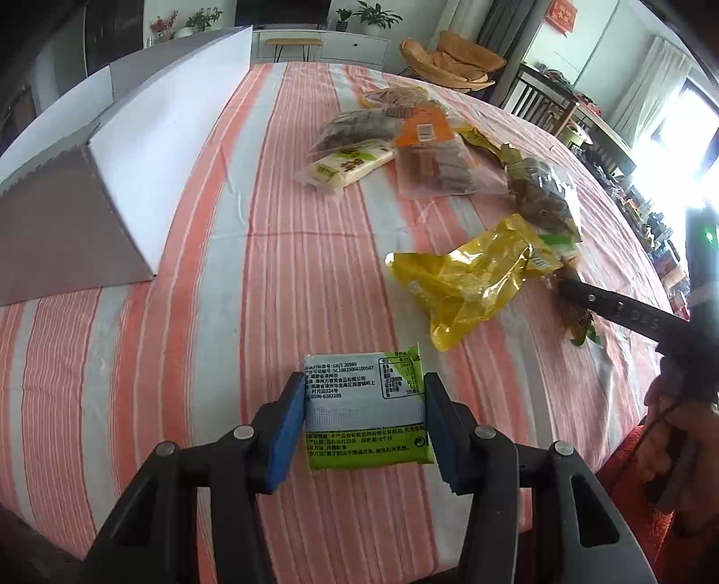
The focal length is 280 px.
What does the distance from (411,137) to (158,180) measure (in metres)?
0.214

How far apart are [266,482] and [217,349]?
94 millimetres

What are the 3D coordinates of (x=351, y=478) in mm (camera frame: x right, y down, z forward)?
(-6, 84, 118)

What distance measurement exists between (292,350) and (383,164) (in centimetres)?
19.7

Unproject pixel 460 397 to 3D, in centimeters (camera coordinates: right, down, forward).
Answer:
(5.7, 5.3, 14.9)

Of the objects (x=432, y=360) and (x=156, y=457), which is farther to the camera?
(x=432, y=360)

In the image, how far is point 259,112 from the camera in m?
0.260

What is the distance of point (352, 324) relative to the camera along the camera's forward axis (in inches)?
6.20

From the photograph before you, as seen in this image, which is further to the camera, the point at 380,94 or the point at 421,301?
the point at 380,94

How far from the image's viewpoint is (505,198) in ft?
0.880

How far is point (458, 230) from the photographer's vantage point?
21.7 cm

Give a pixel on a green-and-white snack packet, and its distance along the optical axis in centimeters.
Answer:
(365, 407), 10.7 centimeters

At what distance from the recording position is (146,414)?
0.107 meters

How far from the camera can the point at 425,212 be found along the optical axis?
0.218 metres

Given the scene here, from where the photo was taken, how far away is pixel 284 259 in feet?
0.554

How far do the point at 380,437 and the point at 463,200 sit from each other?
22.8 cm

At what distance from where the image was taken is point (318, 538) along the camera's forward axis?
0.323ft

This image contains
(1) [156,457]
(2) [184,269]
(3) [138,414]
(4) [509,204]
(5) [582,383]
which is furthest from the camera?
(4) [509,204]
